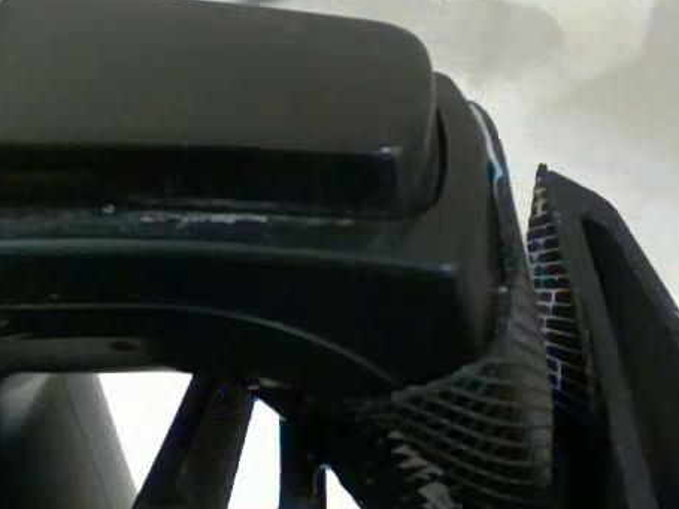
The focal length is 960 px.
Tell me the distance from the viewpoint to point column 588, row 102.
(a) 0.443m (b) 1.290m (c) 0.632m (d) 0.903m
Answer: a
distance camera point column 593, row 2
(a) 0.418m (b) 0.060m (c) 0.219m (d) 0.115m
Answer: a
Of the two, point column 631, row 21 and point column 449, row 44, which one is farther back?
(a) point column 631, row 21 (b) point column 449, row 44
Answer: b
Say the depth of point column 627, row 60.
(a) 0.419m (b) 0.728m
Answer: a
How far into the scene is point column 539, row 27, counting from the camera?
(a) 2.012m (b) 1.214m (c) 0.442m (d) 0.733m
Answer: c
